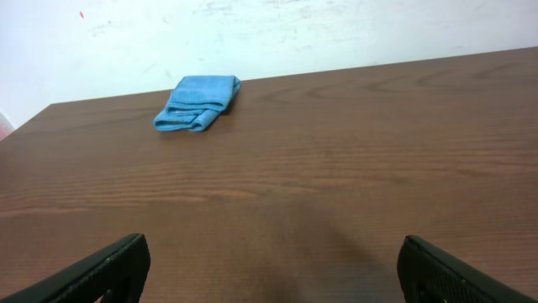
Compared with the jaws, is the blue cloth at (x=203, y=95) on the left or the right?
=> left
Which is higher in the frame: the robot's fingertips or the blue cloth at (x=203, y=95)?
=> the blue cloth at (x=203, y=95)
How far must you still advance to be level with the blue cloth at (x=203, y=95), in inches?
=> 16 inches
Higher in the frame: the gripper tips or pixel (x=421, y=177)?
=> pixel (x=421, y=177)
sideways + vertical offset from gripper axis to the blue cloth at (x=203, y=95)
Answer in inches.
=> left 5 inches and down 2 inches
